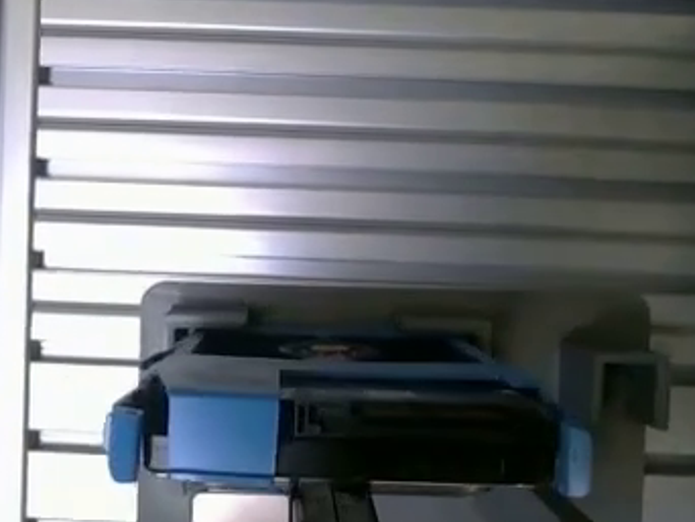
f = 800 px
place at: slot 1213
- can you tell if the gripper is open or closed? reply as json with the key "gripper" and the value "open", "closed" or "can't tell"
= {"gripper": "can't tell"}
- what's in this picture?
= a boxy blue and black object sits against a grey plate, with a ribbed silver metal surface behind it.
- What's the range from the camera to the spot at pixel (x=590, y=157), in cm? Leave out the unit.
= 35.3
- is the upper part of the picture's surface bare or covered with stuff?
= bare
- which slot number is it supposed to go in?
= slot 1213
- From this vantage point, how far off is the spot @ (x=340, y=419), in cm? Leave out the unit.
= 19.5
